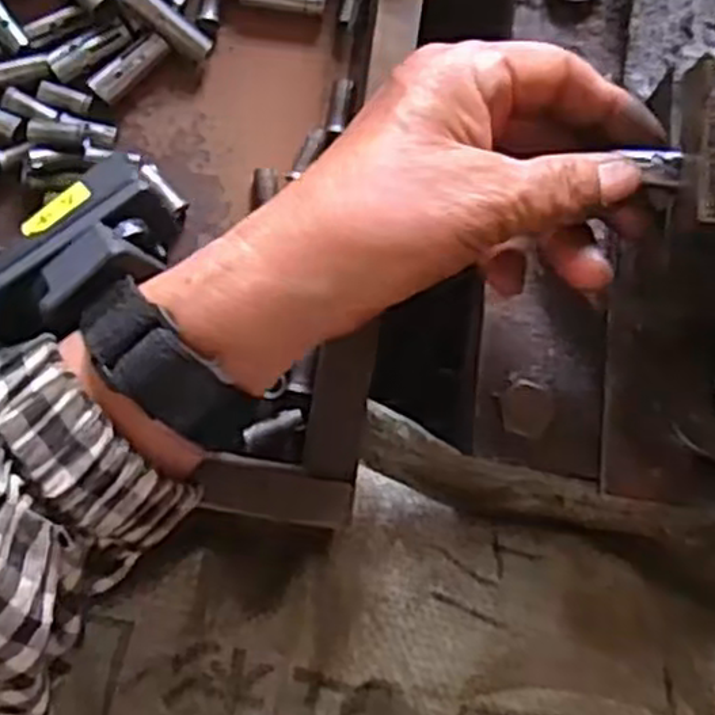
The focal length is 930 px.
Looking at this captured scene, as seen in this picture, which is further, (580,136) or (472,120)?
(580,136)

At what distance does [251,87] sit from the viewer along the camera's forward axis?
389mm

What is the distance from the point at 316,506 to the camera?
0.34 metres

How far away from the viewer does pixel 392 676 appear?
0.36 meters

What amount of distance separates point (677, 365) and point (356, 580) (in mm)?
142

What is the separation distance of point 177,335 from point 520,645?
0.19 m

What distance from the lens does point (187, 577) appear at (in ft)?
1.25

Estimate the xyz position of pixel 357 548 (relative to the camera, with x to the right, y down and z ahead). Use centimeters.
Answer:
(-0.1, 7.4, 37.9)

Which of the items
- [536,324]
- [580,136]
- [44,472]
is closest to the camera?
[44,472]

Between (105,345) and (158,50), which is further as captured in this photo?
(158,50)

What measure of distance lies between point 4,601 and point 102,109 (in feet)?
0.70

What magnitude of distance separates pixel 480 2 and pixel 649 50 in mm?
85

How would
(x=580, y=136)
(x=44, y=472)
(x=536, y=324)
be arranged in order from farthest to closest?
(x=536, y=324), (x=580, y=136), (x=44, y=472)

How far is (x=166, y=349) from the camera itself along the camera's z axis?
0.834ft

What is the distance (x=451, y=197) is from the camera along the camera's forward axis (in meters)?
0.26

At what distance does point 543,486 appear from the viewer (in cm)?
38.5

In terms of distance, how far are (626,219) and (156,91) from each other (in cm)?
20.0

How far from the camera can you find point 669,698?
373 mm

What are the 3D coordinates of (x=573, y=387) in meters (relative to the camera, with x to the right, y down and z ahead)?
(0.077, 0.010, 0.356)

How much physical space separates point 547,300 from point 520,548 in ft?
0.31

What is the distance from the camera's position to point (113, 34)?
375mm

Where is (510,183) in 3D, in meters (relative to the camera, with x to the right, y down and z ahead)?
(0.044, -0.051, 0.274)

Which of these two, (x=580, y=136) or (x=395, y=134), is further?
(x=580, y=136)
